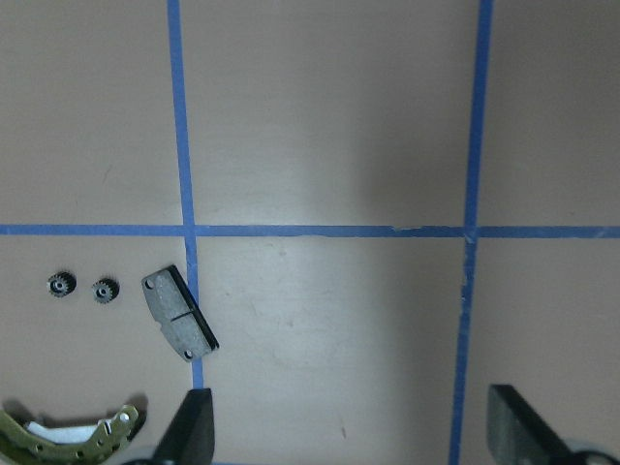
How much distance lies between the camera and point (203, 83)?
14.52 inches

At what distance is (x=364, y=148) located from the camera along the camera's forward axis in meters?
0.369

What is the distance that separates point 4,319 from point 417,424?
404mm

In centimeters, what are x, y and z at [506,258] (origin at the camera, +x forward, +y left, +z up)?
(37.7, -16.2, -2.0)

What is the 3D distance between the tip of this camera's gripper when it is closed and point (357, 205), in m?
0.234

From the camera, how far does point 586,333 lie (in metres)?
0.385

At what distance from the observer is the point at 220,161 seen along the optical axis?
0.381 meters

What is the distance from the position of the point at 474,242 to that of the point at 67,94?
365 mm

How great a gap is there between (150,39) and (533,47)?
11.86 inches

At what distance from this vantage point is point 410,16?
0.345 meters

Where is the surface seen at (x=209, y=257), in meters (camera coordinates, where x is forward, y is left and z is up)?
(0.399, 0.091, -0.020)

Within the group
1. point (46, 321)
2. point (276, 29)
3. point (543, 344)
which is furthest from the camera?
point (46, 321)

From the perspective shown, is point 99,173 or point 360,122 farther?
point 99,173

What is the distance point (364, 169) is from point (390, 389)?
0.663 feet

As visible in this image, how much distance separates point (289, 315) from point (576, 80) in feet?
0.986

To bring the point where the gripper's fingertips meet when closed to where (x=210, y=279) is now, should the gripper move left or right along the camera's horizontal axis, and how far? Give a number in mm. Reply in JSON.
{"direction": "left", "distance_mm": 104}

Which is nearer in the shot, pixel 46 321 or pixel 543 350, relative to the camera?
pixel 543 350

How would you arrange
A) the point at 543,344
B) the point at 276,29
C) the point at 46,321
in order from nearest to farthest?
the point at 276,29
the point at 543,344
the point at 46,321

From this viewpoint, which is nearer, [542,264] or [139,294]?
[542,264]

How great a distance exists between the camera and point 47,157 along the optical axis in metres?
0.393

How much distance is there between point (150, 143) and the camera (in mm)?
383

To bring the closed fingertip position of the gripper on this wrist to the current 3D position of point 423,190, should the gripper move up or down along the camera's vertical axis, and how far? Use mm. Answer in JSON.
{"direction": "up", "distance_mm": 94}

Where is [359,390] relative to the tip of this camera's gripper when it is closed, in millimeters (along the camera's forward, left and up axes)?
(253, -31, -87)

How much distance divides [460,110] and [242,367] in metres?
0.294

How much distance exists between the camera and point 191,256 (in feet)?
1.313

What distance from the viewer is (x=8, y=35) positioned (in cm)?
37.3

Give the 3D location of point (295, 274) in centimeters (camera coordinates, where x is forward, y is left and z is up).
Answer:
(39.6, 1.5, -3.6)
